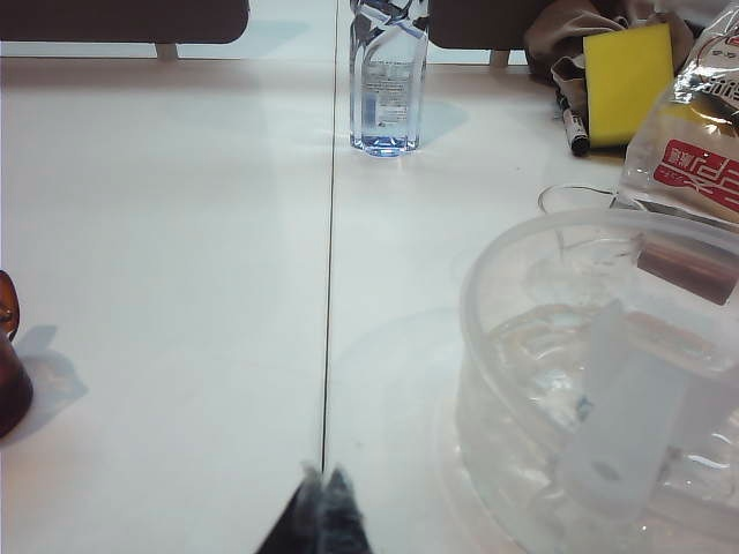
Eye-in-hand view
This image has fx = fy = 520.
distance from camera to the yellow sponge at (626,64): 18 in
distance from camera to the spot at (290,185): 16 in
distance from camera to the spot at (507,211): 15 in
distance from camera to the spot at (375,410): 10 in
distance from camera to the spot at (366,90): 17 in
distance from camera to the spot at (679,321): 10 in
